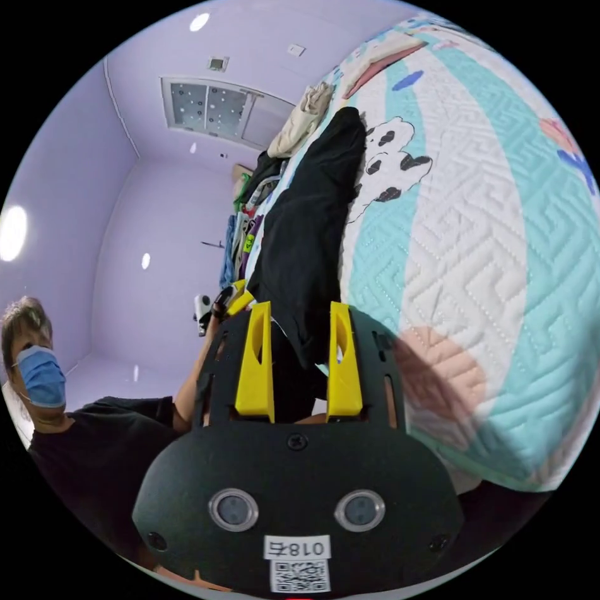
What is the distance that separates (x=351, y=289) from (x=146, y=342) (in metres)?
3.571

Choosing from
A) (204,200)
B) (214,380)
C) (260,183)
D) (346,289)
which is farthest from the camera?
(204,200)

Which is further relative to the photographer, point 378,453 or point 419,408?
point 419,408

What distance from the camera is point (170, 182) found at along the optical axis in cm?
208.8

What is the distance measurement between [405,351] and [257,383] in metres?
0.103

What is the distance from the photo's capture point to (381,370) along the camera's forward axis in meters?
0.073

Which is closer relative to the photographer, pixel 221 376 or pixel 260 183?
pixel 221 376

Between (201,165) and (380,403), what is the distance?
3495mm

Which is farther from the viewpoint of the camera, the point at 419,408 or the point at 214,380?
the point at 419,408

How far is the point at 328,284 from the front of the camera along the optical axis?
18.8cm

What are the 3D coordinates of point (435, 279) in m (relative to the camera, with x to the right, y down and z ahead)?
(0.086, -0.014, 0.095)

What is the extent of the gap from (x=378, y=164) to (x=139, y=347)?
3.745 meters

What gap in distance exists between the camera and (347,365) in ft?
0.247

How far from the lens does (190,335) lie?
271.2 cm

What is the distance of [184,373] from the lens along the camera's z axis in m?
2.705

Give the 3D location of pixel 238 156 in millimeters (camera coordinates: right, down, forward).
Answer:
(-846, -2009, 1969)

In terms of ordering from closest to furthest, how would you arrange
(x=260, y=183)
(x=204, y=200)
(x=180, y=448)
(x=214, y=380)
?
(x=180, y=448), (x=214, y=380), (x=260, y=183), (x=204, y=200)

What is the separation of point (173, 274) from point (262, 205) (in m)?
2.391

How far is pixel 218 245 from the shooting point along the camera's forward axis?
104.11 inches

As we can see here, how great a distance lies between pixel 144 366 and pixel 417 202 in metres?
3.909

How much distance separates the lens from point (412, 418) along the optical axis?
0.098 metres

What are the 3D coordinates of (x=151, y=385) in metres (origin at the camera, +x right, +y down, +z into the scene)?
(-2.638, 1.498, 2.302)

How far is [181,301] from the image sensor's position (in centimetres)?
256.5
